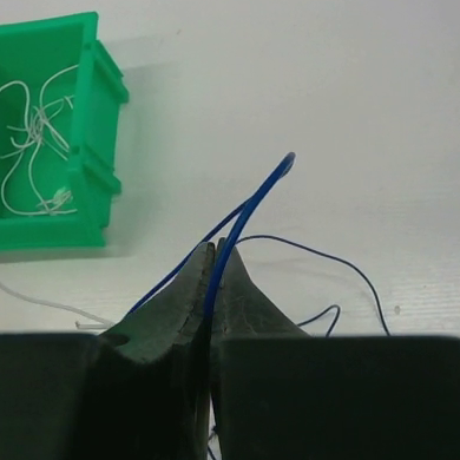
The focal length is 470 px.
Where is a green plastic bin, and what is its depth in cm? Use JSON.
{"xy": [27, 53], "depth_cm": 39.1}
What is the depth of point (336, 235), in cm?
34.8
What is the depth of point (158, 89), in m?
0.425
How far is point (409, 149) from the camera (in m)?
0.361
